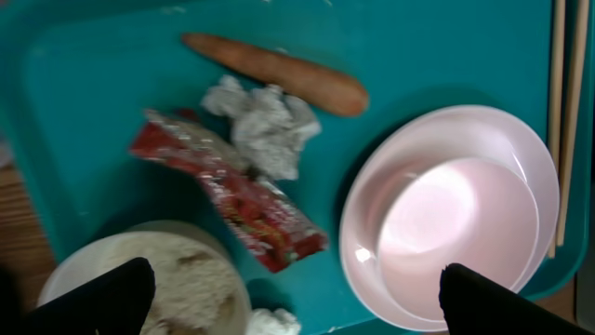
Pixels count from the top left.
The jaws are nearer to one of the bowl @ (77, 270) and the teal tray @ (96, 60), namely the bowl.
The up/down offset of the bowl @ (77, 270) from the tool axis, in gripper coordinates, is 5.8 cm down.
